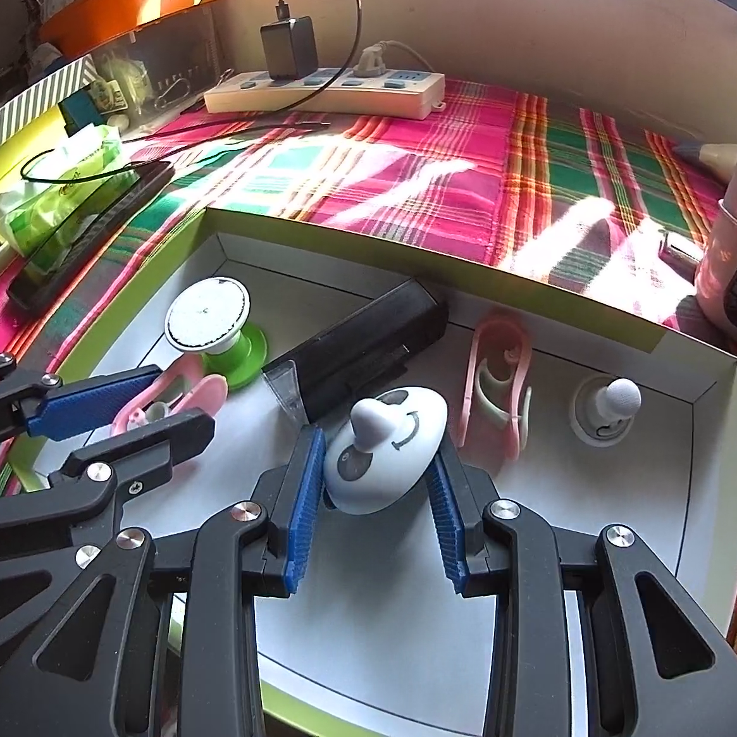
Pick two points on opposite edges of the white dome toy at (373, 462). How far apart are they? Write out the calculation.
Physical size ≈ 4.1 cm
Endpoints: (344, 511), (421, 387)
Size in the image = sqrt((421 - 344)^2 + (511 - 387)^2) = 146 px
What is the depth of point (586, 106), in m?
0.334
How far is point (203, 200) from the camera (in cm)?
23.4
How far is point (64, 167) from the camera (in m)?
0.233
